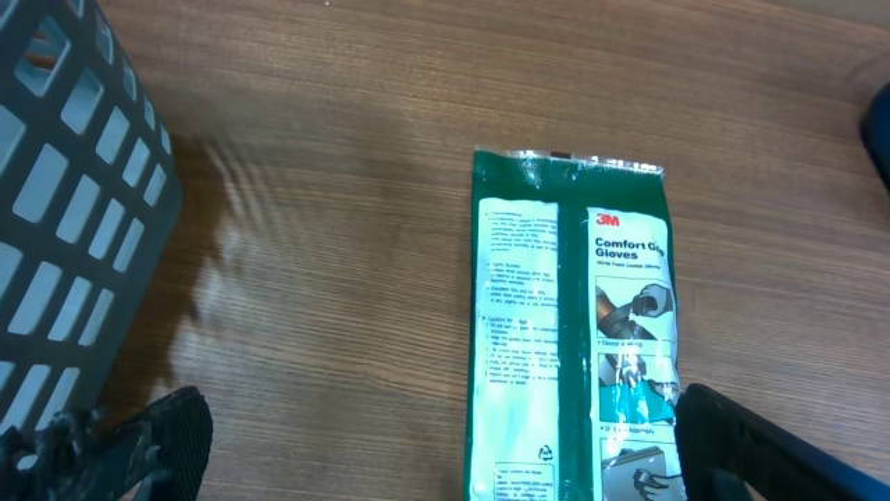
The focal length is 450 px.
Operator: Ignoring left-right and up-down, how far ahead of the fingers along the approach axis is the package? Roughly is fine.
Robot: 6 inches
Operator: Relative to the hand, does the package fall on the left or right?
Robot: Right
